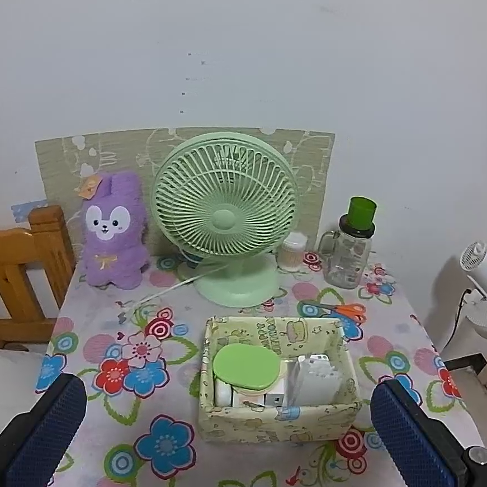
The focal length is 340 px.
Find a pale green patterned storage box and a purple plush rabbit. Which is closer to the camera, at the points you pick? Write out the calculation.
Pale green patterned storage box: pixel (292, 337), depth ≈ 50.7 cm
Purple plush rabbit: pixel (114, 254), depth ≈ 63.0 cm
Compare the depths: 50.7 < 63.0
Answer: pale green patterned storage box
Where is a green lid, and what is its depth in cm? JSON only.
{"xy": [242, 365], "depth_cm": 47.2}
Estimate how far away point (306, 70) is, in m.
0.54
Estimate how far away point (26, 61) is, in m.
0.46
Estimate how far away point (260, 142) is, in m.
0.43
